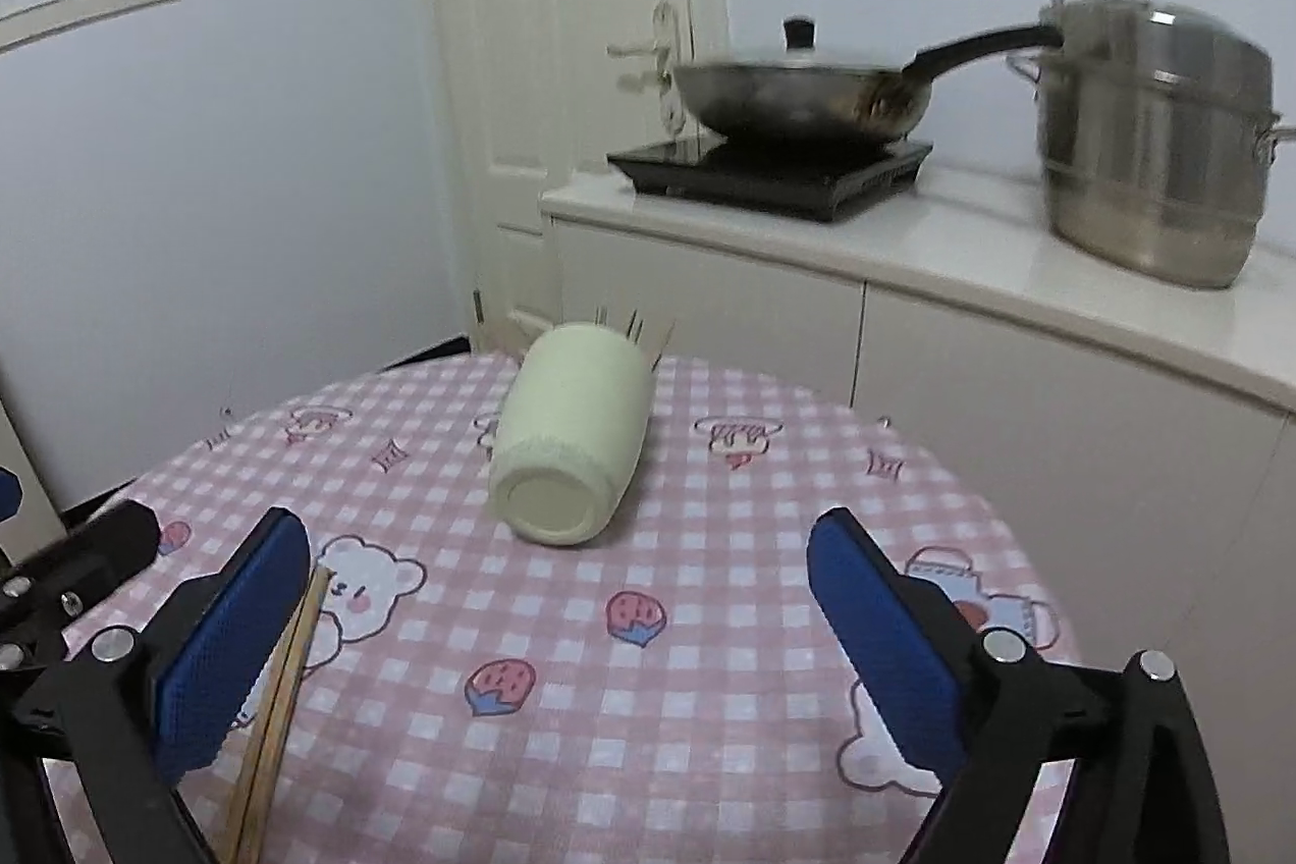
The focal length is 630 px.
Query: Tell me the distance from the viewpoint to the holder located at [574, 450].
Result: 27.3 centimetres from the camera.
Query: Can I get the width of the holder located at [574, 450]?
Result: Around 7.3 centimetres, I'd say.
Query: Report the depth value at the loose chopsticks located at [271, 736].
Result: It's roughly 19.8 centimetres from the lens.
